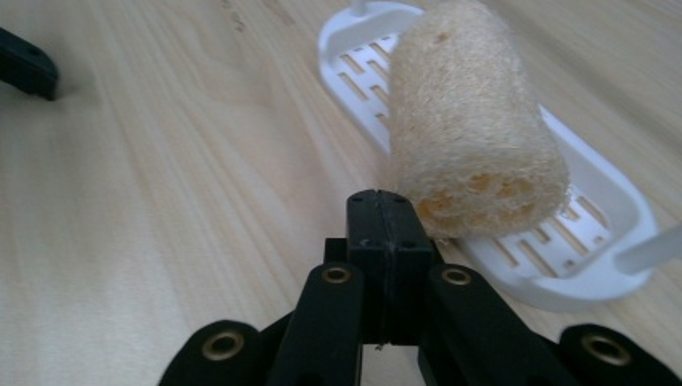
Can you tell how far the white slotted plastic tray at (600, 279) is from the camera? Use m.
0.112

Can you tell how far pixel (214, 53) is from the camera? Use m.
0.181

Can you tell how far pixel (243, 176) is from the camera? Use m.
0.145

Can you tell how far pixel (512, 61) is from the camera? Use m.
0.115

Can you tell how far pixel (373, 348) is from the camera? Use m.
0.099

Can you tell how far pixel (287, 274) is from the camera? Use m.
0.125

